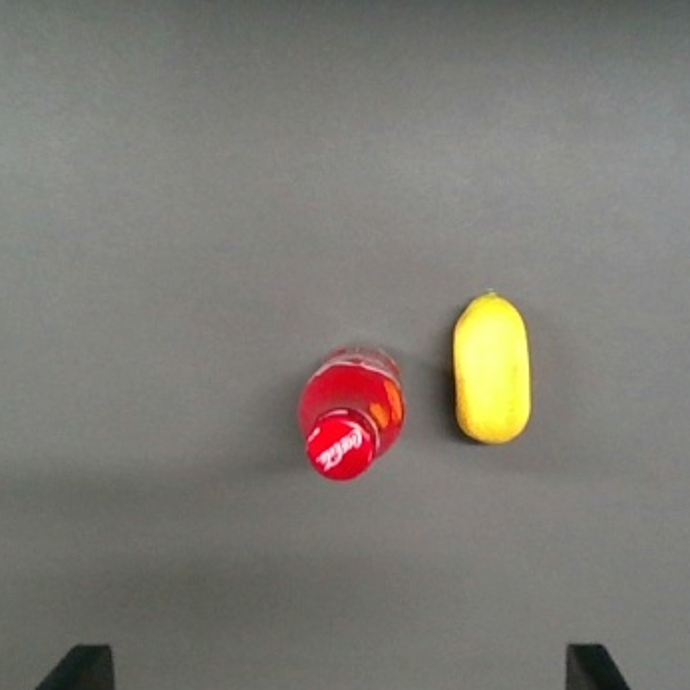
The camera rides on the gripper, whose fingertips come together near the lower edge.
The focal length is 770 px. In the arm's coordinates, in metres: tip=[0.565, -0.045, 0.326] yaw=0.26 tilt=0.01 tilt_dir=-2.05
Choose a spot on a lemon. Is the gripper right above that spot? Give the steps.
Lemon: at (490, 372)
Where the gripper would land: (359, 479)
Offset right in the picture: about 0.070 m
Offset up in the picture: about 0.026 m
Picture right, in the arm's axes = (cos(yaw), sin(yaw)) = (cos(0.26), sin(0.26)) = (0.966, 0.257)
Picture up, in the arm's axes = (-sin(yaw), cos(yaw)) = (-0.257, 0.966)
Move = offset right * picture right + offset up * picture up = 0.070 * (0.966, 0.257) + 0.026 * (-0.257, 0.966) = (0.061, 0.043) m
Target = tip + move = (0.565, -0.045) + (0.061, 0.043) = (0.626, -0.002) m
Length of the move = sqrt(0.061^2 + 0.043^2) = 0.075 m
Lined up (within 0.02 m)? 0.075 >= 0.02, so no
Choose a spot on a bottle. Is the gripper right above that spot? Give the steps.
Bottle: at (354, 412)
Where the gripper would land: (359, 479)
Offset right in the picture: about -0.002 m
Offset up in the picture: about 0.024 m
Picture right, in the arm's axes = (cos(yaw), sin(yaw)) = (cos(0.26), sin(0.26)) = (0.966, 0.257)
Picture up, in the arm's axes = (-sin(yaw), cos(yaw)) = (-0.257, 0.966)
Move = offset right * picture right + offset up * picture up = -0.002 * (0.966, 0.257) + 0.024 * (-0.257, 0.966) = (-0.008, 0.023) m
Target = tip + move = (0.565, -0.045) + (-0.008, 0.023) = (0.557, -0.022) m
Length of the move = sqrt((-0.008)^2 + 0.023^2) = 0.024 m
Lined up (within 0.02 m)? 0.024 >= 0.02, so no
